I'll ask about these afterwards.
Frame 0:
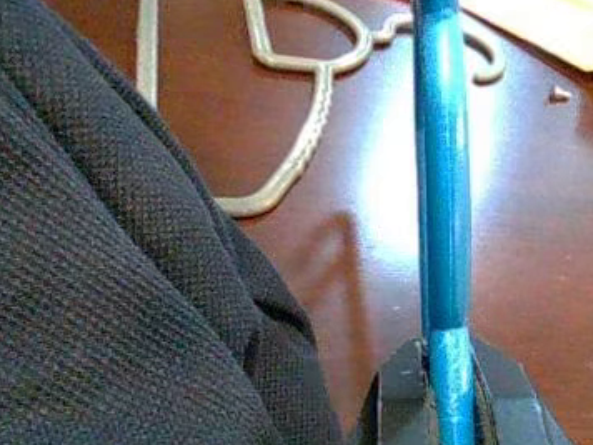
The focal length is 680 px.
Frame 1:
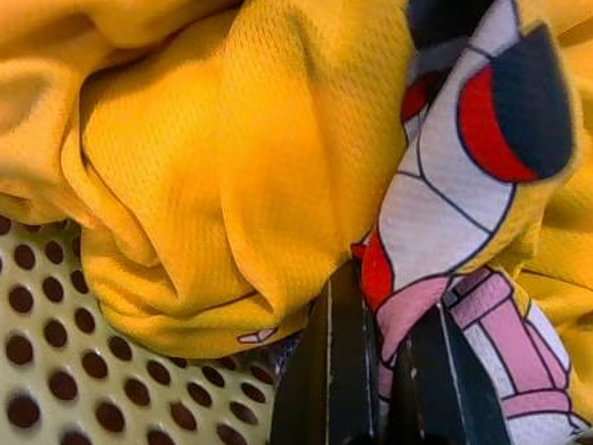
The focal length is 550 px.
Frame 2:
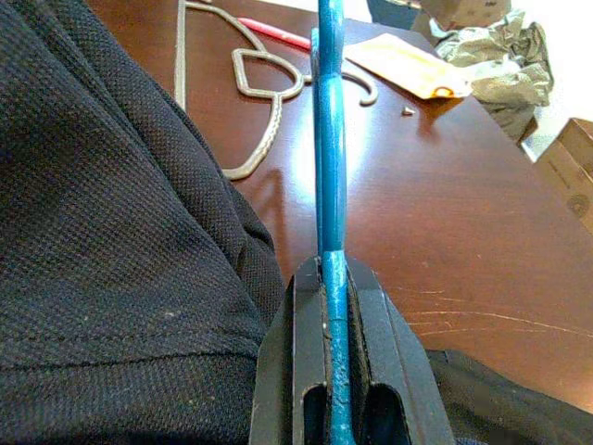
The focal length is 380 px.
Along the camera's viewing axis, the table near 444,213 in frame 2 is 28.2 cm out.
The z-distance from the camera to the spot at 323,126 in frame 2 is 9.3 cm.
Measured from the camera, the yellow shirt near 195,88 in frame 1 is 9.5 cm away.
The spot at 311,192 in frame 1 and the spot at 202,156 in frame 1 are 2.0 cm apart.
